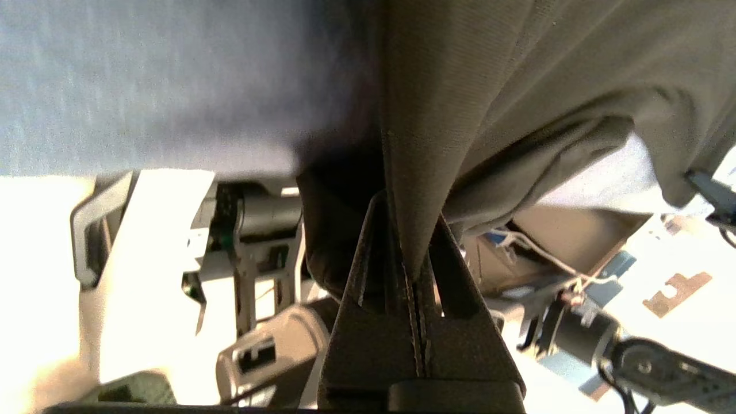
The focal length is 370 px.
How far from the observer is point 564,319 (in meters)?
0.555

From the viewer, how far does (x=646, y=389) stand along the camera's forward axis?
1.559 ft

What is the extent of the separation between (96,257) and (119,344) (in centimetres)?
16.3

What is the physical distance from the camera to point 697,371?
1.540 ft

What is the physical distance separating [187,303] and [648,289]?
55.93 inches

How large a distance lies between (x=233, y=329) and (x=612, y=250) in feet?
3.547

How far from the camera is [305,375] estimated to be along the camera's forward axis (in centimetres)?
32.0

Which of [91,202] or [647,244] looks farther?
[647,244]

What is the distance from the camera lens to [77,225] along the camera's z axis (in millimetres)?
474

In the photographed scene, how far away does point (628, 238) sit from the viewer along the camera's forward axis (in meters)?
1.082

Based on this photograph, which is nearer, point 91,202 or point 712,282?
point 91,202

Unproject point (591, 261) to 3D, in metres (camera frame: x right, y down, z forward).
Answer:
(0.714, 0.152, 1.169)

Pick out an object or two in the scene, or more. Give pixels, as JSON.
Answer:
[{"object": "cloth", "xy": [460, 103]}]

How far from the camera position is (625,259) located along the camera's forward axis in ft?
3.664

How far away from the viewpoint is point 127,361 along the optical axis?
2.049 feet

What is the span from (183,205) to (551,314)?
56.0cm

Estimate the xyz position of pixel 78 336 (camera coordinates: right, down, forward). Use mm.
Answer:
(-469, 201, 611)

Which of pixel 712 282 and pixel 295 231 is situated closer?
pixel 295 231
